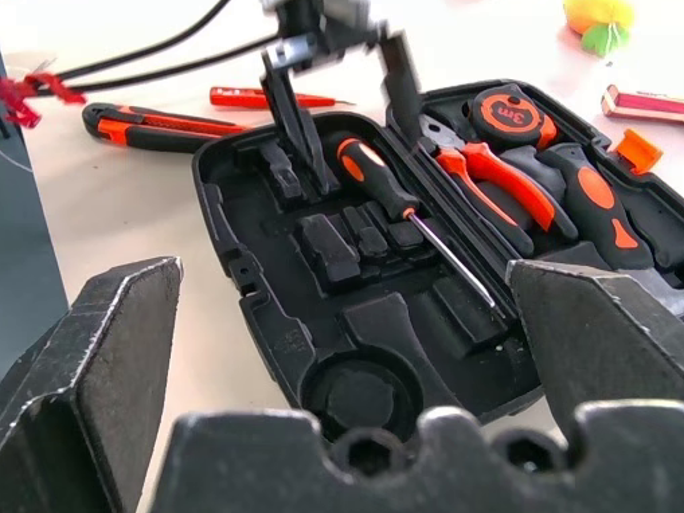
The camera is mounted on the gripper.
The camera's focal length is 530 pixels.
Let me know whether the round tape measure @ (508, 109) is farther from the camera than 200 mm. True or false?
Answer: true
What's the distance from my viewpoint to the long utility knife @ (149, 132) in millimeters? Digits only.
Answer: 382
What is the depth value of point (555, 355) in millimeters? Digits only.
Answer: 89
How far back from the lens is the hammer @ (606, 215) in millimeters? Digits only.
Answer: 339
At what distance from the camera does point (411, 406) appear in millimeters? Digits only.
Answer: 253
